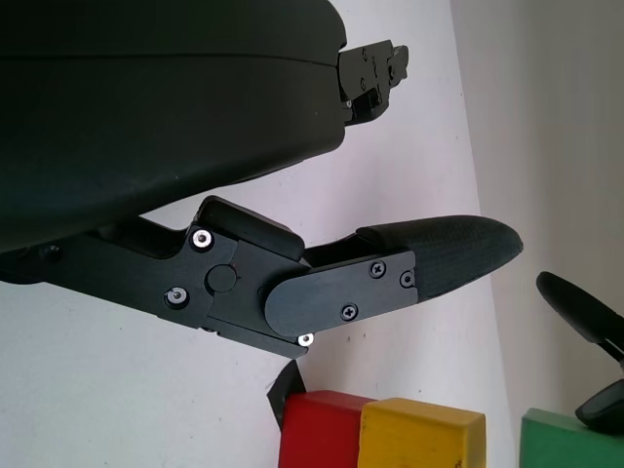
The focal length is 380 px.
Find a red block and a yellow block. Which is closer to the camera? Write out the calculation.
Red block: pixel (322, 419), depth ≈ 18.4 cm
Yellow block: pixel (404, 433), depth ≈ 16.2 cm
Compare the depths: 16.2 < 18.4
Closer to the camera: yellow block
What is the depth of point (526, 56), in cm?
42.8
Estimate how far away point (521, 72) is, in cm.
43.6
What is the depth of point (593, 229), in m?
0.456
